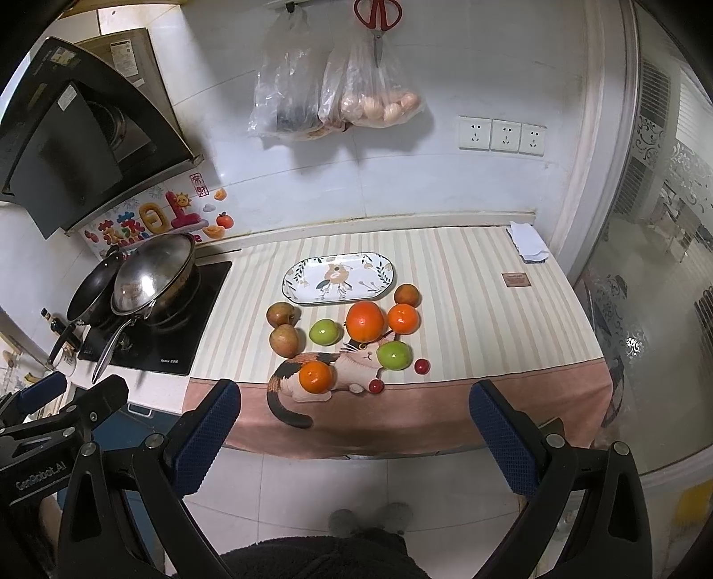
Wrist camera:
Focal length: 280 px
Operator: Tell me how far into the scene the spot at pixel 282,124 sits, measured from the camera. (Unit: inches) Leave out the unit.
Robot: 17.7
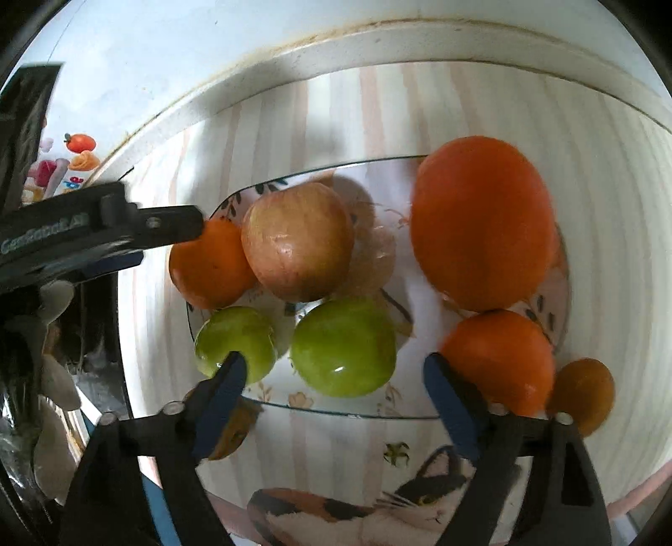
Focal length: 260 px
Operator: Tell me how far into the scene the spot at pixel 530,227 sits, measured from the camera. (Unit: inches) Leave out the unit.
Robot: 3.0
